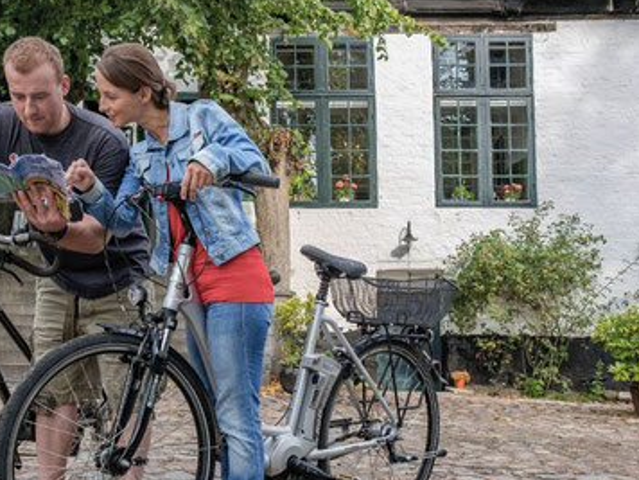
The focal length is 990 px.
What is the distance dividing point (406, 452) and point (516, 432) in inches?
151

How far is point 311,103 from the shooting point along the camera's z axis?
526 inches

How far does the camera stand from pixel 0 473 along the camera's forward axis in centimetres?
286

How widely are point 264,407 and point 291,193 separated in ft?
18.4

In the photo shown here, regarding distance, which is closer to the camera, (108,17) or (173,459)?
(173,459)

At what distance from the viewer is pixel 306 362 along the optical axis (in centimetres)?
384

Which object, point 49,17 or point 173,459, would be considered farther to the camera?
point 49,17

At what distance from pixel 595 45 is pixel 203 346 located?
11.5m

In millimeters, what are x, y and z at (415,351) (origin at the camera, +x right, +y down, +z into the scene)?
(410, 477, 4274)

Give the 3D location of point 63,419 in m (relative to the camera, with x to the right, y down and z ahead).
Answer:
(-0.84, 0.59, 3.20)

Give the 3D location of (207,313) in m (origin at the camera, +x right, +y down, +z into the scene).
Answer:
(-0.38, 0.25, 3.32)

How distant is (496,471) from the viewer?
18.7ft

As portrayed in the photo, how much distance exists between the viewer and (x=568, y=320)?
41.2ft

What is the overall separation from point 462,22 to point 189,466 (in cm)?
1115

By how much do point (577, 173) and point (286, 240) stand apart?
162 inches

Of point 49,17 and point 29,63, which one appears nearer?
point 29,63

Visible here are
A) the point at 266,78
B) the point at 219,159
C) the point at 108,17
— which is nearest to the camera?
the point at 219,159

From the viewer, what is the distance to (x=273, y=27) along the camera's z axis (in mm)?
10597

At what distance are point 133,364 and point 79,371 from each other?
172mm

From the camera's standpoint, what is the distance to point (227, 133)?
3265mm

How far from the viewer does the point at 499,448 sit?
265 inches

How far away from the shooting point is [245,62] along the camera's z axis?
34.1ft

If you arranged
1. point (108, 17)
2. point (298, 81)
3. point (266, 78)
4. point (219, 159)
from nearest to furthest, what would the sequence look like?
point (219, 159)
point (108, 17)
point (266, 78)
point (298, 81)
